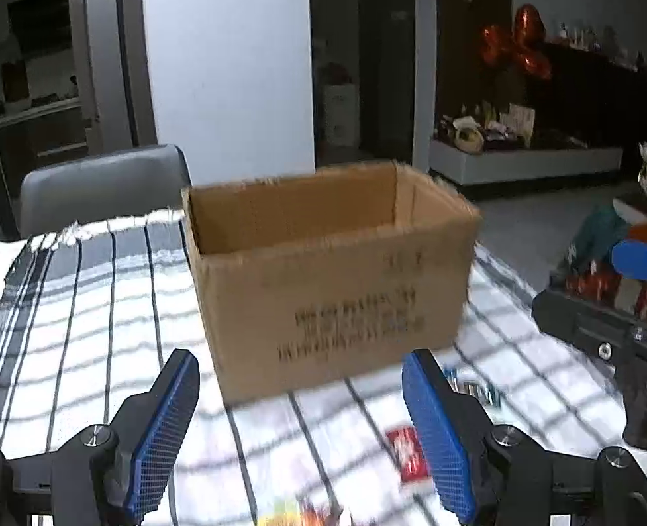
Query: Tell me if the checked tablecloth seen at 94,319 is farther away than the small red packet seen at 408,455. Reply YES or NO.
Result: YES
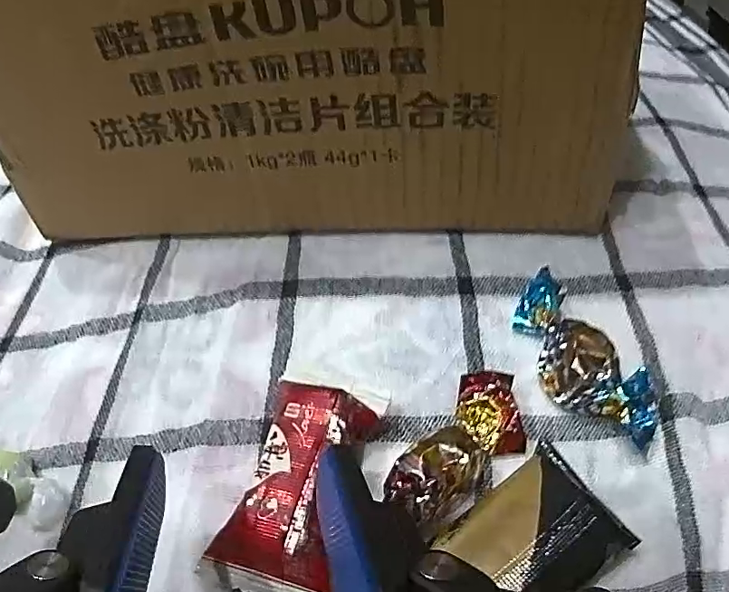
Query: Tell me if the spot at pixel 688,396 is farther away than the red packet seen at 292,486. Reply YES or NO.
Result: YES
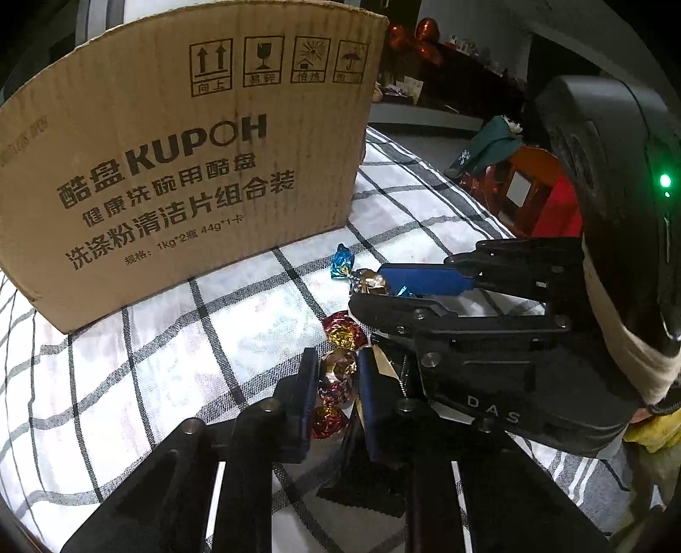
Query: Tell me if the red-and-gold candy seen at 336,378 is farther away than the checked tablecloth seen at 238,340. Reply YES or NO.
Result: NO
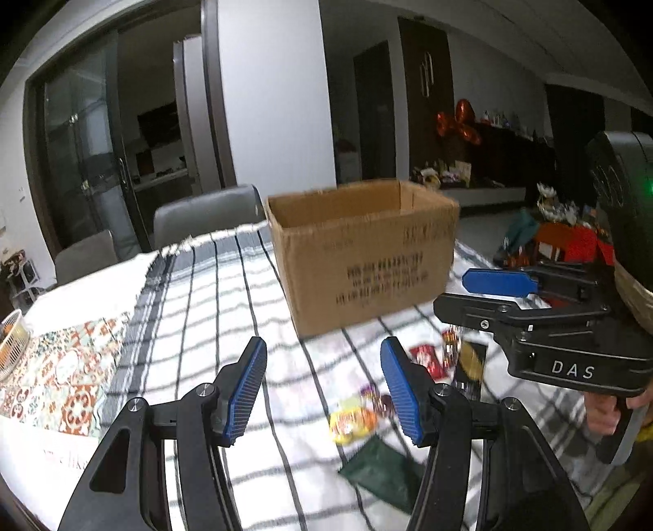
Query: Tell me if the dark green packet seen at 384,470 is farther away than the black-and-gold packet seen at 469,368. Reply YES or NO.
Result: NO
